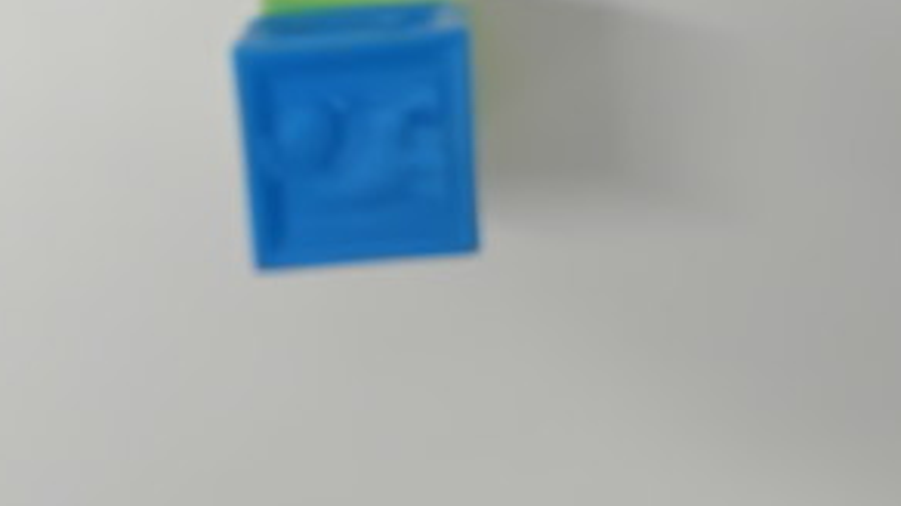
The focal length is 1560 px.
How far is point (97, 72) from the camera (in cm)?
45.4
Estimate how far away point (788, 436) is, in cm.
48.4
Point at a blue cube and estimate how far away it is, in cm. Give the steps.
Pixel: (356, 94)
Edge pixels: (244, 144), (469, 125)
Size in the image = sqrt((469 - 244)^2 + (144 - 125)^2) = 226 px
Real size ≈ 5.2 cm
Distance from the camera = focal length * real size / size in the image = 1560 * 5.2 / 226 = 35.9 cm
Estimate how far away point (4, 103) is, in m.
0.457
